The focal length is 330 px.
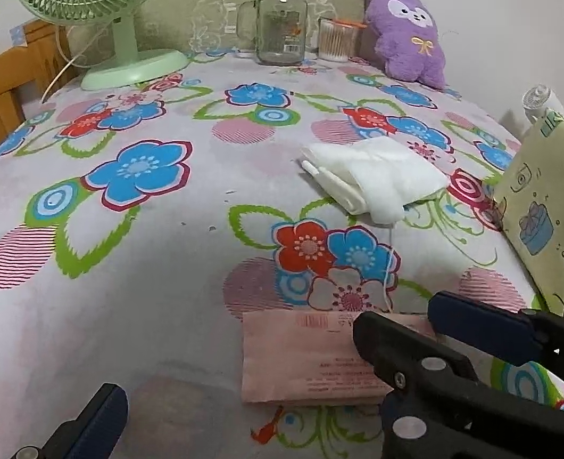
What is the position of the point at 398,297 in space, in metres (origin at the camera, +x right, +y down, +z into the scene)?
(0.058, 0.032, 0.153)

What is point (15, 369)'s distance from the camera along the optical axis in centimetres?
10.4

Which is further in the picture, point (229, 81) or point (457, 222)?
point (229, 81)

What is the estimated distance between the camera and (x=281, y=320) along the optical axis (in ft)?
0.432

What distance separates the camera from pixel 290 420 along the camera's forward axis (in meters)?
0.106

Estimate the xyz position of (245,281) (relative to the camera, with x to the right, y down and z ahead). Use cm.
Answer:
(-1.7, 2.5, 15.3)

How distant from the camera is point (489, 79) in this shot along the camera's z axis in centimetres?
63.8

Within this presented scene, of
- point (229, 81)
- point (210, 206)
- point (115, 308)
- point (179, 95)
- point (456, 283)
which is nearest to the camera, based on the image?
point (115, 308)

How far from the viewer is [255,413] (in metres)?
0.107

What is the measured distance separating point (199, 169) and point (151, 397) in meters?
0.158

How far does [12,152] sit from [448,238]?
1.361 ft

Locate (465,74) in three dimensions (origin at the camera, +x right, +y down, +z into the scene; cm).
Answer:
(43.6, -38.9, 63.2)

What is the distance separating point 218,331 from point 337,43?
0.543 meters

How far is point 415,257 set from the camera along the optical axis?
0.576ft

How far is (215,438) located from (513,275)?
0.199 meters

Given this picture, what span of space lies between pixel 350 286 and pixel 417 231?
6.9 cm

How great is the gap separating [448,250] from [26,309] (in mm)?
242

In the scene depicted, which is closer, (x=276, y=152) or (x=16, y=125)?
(x=276, y=152)

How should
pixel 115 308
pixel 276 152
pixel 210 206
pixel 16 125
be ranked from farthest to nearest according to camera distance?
pixel 16 125, pixel 276 152, pixel 210 206, pixel 115 308

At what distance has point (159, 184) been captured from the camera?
20.8cm

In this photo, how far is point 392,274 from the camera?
0.164m

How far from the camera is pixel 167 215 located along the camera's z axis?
18.5 cm
